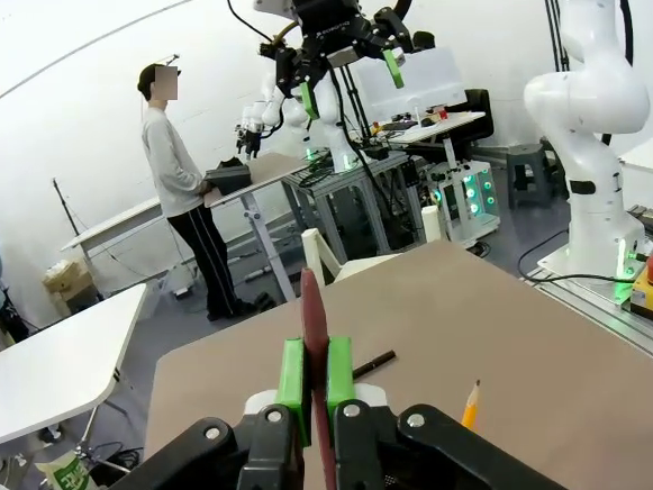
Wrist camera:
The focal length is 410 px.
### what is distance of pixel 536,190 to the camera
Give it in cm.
Around 302 cm

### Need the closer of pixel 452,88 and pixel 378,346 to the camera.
Pixel 378,346

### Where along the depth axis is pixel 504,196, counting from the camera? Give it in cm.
Around 336 cm

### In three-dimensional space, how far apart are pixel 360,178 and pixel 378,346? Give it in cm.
Around 185 cm

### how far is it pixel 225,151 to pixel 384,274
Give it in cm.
Around 343 cm

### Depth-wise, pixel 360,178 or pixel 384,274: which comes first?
Pixel 384,274

